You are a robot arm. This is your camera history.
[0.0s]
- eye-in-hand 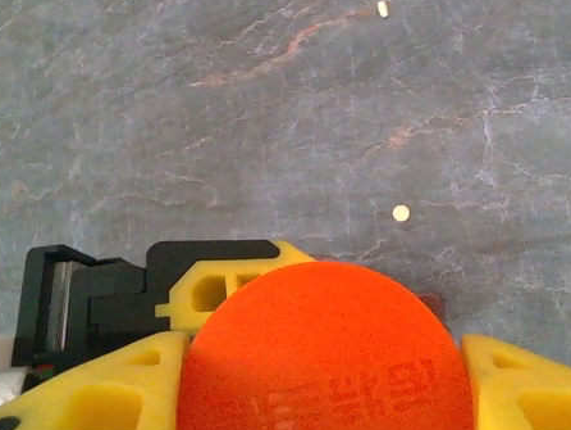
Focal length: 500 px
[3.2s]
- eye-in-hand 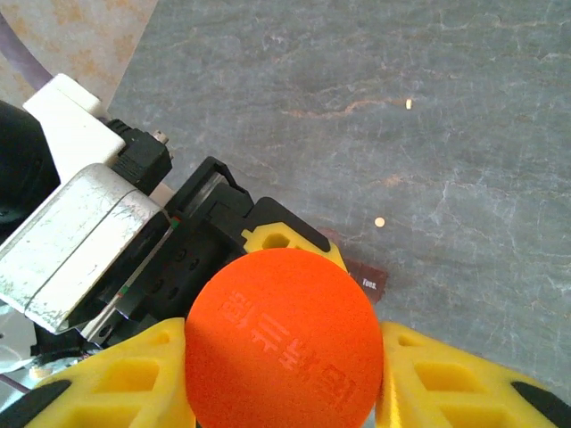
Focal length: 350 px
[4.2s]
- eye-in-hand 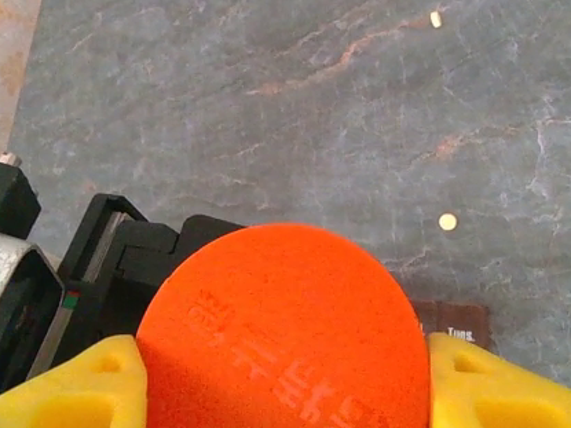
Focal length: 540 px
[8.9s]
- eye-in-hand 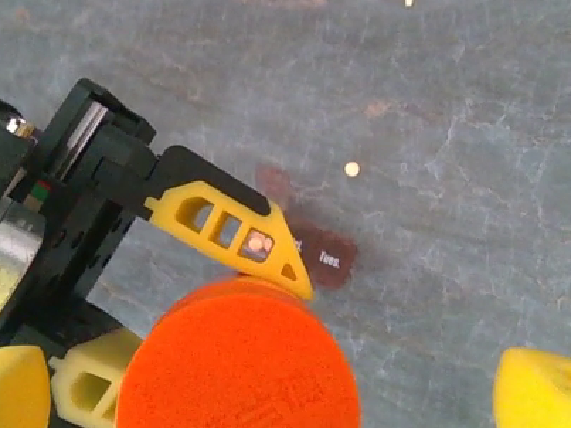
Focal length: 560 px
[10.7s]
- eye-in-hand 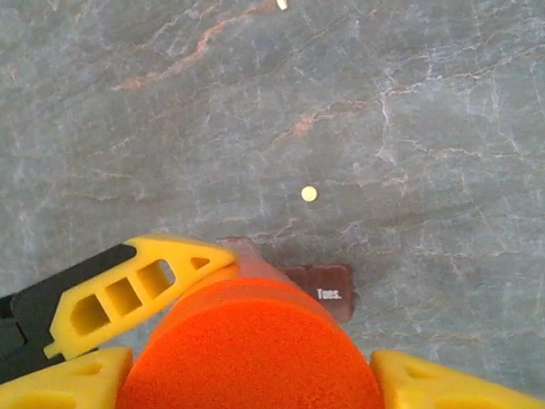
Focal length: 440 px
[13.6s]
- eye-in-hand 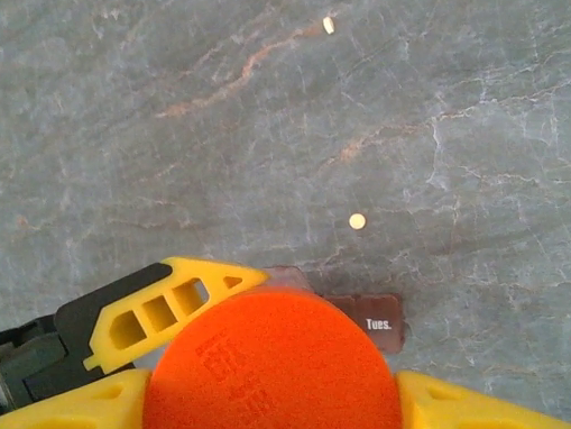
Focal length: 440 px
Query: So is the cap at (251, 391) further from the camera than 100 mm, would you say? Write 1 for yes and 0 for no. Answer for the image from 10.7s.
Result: 0
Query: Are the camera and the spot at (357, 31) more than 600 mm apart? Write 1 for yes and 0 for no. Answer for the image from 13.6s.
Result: 0
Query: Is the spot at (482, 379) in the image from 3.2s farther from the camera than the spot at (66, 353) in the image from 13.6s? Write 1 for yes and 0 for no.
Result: 0
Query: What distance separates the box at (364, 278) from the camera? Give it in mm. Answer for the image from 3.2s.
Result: 395
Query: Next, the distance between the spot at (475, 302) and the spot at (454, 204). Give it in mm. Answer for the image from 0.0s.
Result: 65
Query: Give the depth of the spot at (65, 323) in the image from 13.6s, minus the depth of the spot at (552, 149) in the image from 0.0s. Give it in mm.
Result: -167
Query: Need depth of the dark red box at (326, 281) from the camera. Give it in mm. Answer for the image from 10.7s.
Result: 307
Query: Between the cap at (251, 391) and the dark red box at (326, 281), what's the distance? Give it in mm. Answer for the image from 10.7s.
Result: 234
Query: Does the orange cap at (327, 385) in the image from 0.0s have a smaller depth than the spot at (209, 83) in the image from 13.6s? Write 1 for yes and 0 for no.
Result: 1
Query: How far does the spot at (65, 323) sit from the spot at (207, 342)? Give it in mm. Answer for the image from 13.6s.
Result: 73
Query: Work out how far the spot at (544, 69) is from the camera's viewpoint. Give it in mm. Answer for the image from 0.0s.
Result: 302
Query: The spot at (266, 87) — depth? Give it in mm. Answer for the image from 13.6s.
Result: 358
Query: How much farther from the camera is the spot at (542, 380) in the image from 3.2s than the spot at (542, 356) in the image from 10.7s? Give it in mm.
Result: 53
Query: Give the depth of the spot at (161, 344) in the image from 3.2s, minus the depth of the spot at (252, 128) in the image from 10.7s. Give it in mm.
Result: -272
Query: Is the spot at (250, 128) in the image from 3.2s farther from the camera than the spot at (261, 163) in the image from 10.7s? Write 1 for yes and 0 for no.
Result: 1
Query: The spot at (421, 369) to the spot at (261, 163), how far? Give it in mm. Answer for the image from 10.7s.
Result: 276
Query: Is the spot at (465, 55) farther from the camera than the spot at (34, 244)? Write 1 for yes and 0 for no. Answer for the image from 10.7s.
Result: 0
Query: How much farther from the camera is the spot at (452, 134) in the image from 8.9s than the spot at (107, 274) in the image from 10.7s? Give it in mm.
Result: 288
